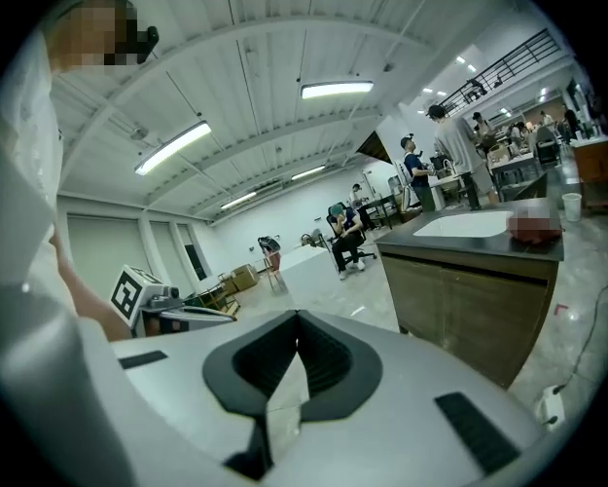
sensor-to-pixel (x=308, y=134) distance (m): 2.91
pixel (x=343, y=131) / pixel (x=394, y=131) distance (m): 1.25
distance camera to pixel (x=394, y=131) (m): 2.61
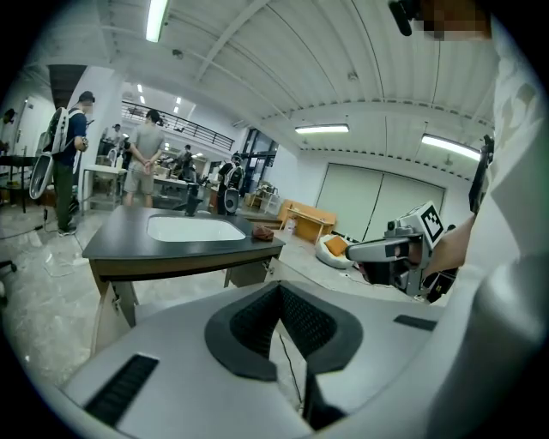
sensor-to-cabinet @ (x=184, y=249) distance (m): 0.36
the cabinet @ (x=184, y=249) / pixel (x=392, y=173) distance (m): 4.51
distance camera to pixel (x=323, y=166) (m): 4.00
